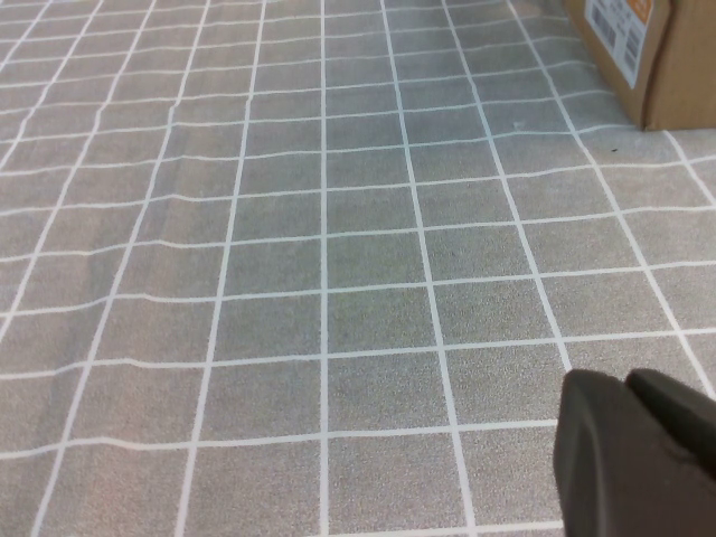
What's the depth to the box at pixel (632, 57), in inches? around 15.0 inches
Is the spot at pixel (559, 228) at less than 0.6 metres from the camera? yes
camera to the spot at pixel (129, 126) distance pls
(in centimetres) around 42.7 centimetres
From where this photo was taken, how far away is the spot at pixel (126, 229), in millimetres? around 351 millimetres
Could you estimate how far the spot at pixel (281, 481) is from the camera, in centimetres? around 24.0 centimetres
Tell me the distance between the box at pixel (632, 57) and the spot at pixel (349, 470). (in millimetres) around 286 millimetres
